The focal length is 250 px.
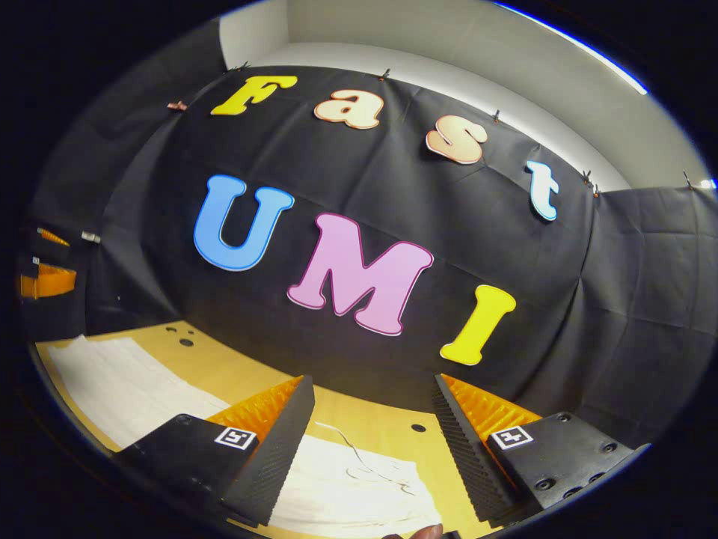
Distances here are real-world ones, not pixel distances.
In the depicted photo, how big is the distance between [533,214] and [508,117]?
64.8 centimetres

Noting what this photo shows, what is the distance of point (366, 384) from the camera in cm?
73.9

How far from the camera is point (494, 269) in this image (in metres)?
0.72

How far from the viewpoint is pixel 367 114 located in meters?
0.72

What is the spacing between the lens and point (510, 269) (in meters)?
0.73

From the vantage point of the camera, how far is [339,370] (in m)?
0.74

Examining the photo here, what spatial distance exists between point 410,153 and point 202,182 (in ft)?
2.39

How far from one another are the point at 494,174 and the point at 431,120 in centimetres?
33.9

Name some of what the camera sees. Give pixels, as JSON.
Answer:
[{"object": "strip light", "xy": [577, 43]}, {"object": "thin drawstring-like cord", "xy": [360, 460]}]

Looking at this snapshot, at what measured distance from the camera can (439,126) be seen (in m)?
0.73

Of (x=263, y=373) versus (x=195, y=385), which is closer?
(x=195, y=385)

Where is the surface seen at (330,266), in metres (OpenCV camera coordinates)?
(-0.083, -0.011, 0.707)

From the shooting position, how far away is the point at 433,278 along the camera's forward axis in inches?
28.38

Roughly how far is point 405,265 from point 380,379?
446mm

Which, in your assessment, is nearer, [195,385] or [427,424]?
[195,385]

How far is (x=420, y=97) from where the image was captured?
0.74 meters

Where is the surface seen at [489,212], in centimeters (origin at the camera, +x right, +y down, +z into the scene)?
(45.2, -23.1, 72.7)
